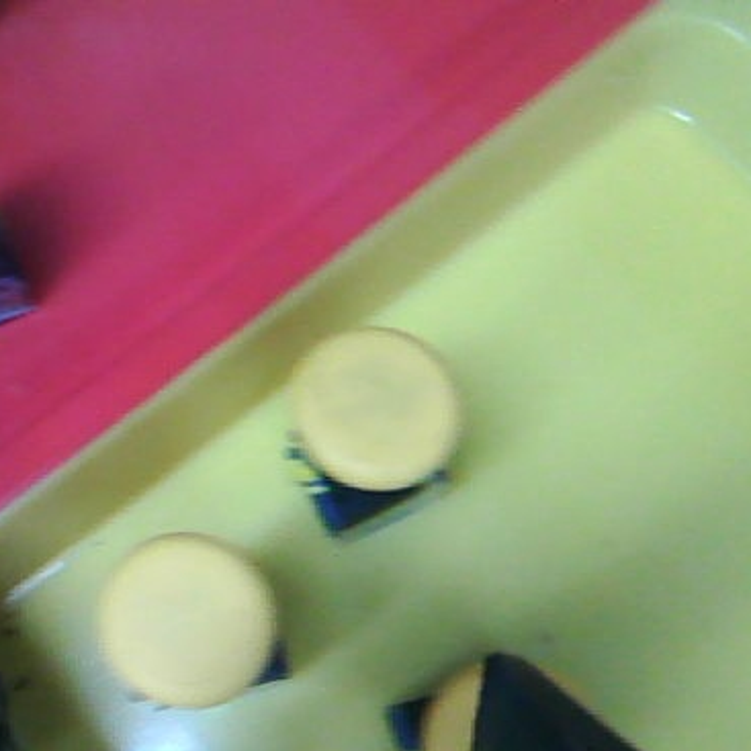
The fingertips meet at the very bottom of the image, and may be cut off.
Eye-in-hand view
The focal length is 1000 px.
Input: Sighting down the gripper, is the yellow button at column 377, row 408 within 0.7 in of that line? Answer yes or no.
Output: No.
